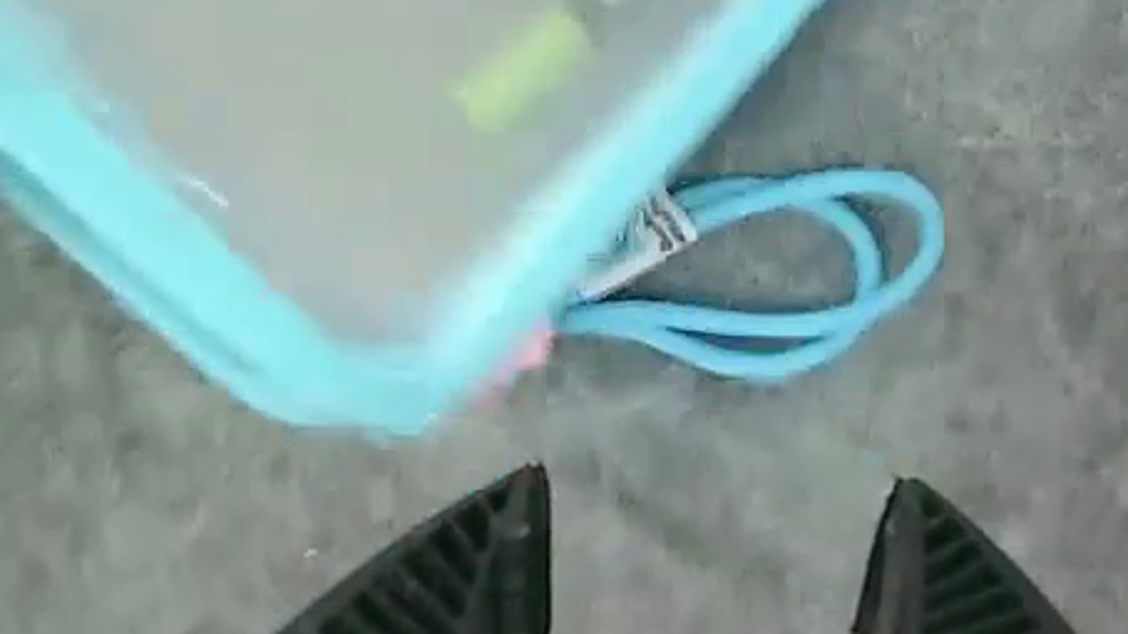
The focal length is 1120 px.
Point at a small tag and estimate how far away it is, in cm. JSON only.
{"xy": [662, 229], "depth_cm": 25.5}
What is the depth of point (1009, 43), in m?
0.256
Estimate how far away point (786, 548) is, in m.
0.268
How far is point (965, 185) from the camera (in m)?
0.259
